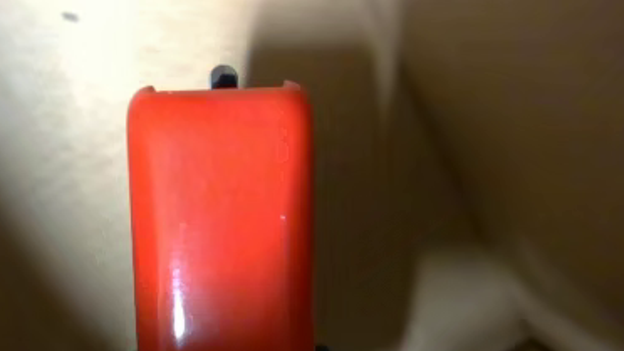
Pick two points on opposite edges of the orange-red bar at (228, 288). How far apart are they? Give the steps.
Actual size ≈ 2.0 cm
Opposite edges: (137, 290), (311, 287)
Size in the image = √((311 - 137)² + (290 - 287)²) = 174 px
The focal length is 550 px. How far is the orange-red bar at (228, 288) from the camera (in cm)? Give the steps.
Depth = focal length × actual size / size in the image = 550 × 2.0 / 174 = 6.3 cm
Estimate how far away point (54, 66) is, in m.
0.106
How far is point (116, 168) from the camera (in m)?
0.113
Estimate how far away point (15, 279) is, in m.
0.115
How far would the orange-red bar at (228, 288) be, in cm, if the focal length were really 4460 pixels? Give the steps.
Depth = focal length × actual size / size in the image = 4460 × 2.0 / 174 = 51.3 cm
